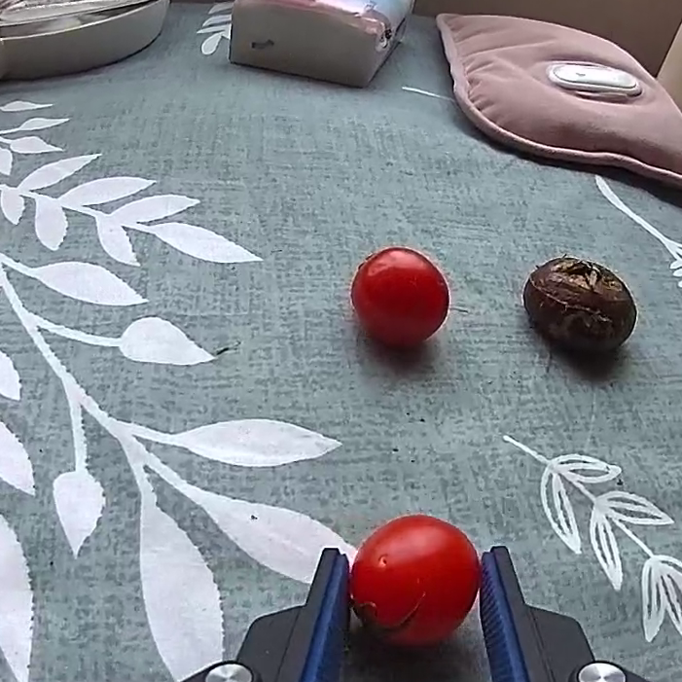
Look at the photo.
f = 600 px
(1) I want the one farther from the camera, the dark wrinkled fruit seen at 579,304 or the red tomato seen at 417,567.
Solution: the dark wrinkled fruit
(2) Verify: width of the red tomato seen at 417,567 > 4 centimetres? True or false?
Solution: false
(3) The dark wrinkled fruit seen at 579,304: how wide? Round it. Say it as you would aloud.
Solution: four centimetres
